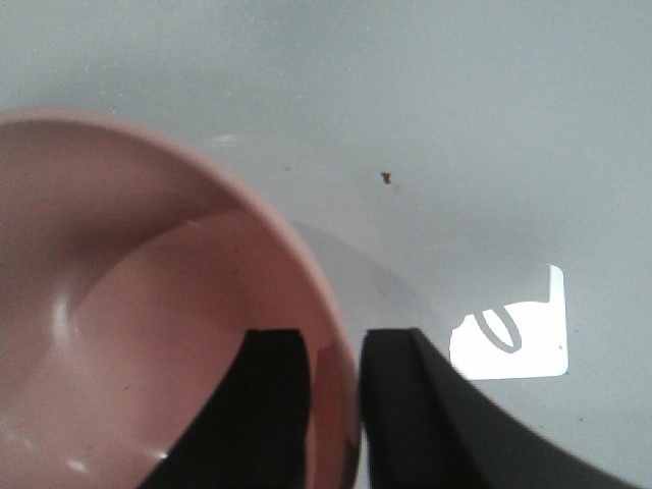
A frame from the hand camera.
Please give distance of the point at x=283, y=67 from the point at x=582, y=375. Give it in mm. The segment joining the point at x=283, y=67 and the point at x=582, y=375 has a length of 148 millimetres.
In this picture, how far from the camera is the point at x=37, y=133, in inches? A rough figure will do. The point at x=37, y=133 sits 5 inches from the camera.
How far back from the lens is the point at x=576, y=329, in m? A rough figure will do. From the viewpoint of this photo, the point at x=576, y=329 is 0.17 metres away.
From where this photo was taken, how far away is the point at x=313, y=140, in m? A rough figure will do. The camera is separated from the point at x=313, y=140 by 0.18 metres.
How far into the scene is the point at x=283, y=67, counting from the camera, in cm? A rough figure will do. The point at x=283, y=67 lies at roughly 17 centimetres from the camera.
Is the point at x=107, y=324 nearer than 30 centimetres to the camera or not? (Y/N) Y
